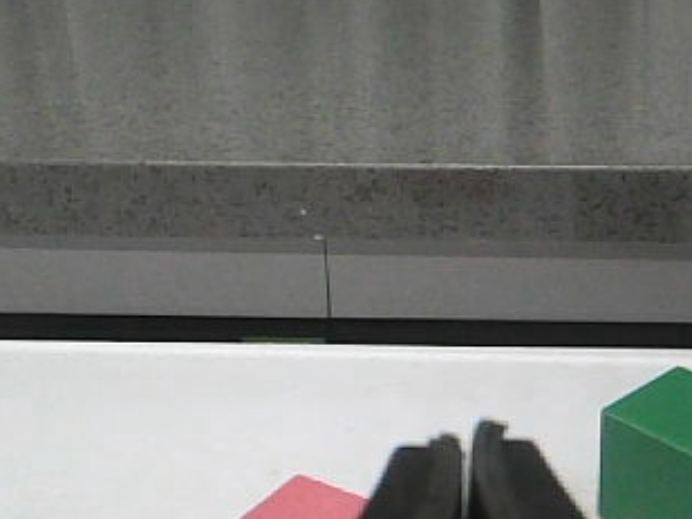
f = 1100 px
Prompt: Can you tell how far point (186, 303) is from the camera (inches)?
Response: About 23.0 inches.

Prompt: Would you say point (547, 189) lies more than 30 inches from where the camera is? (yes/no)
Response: no

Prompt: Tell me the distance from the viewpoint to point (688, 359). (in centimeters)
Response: Looks like 52.5 centimeters.

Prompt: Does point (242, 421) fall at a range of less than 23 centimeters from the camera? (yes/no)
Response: no

